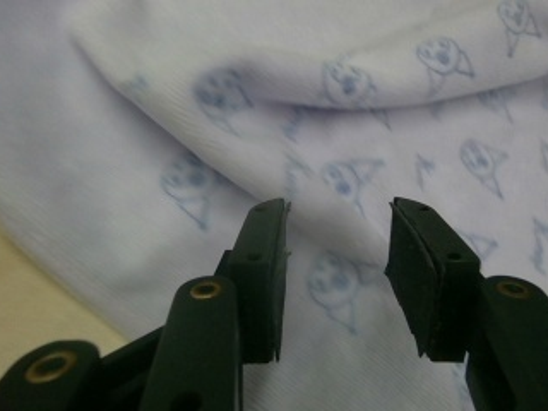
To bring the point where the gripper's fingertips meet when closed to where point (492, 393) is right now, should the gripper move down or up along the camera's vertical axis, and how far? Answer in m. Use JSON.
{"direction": "down", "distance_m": 0.026}

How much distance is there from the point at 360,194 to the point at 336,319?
0.161 ft

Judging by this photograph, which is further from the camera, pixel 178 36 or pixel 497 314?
pixel 178 36

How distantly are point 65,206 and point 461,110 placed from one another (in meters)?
0.170

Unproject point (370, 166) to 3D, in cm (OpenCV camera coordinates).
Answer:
(3.9, -1.5, 14.6)

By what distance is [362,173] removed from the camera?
142 millimetres

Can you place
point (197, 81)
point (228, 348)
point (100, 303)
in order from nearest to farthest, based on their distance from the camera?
point (228, 348) < point (100, 303) < point (197, 81)

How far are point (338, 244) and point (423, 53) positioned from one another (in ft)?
0.348

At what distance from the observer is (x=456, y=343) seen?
7.2 cm

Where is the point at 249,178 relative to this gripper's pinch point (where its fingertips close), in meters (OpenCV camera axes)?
(-0.027, -0.015, 0.005)

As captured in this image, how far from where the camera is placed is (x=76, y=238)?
10.2cm

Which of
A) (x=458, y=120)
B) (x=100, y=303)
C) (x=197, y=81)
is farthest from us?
(x=458, y=120)

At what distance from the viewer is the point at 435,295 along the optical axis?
2.80 inches

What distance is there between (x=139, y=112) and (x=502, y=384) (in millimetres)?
127

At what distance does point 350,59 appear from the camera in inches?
6.15

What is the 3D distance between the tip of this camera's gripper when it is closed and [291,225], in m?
0.018

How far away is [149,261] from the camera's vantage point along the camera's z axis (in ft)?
0.326

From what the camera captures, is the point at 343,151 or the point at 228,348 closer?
the point at 228,348

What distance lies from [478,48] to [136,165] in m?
0.164

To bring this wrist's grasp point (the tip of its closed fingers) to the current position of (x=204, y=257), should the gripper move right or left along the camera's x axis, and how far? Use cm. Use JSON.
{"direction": "left", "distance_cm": 3.8}

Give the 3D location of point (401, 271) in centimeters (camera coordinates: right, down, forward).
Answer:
(3.1, 1.6, 8.8)

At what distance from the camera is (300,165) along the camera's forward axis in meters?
0.125

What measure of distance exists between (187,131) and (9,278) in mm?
69

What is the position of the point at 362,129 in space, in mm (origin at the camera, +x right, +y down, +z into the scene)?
(38, -33, 157)

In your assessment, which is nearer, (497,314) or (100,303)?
(497,314)

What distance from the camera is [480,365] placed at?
2.54 inches

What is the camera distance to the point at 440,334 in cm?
7.2
